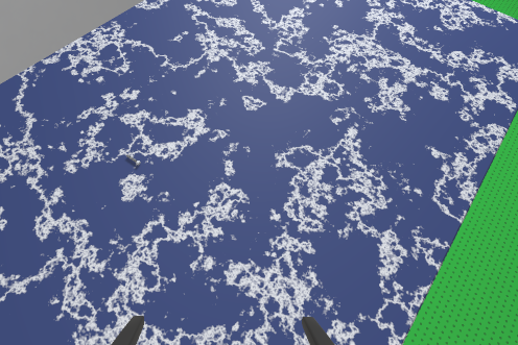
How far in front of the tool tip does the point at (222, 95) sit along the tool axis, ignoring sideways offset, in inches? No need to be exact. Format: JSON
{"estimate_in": 12}
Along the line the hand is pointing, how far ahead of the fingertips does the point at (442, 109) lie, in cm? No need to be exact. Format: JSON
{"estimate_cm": 30}
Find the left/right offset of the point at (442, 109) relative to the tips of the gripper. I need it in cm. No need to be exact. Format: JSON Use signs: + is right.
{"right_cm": 29}
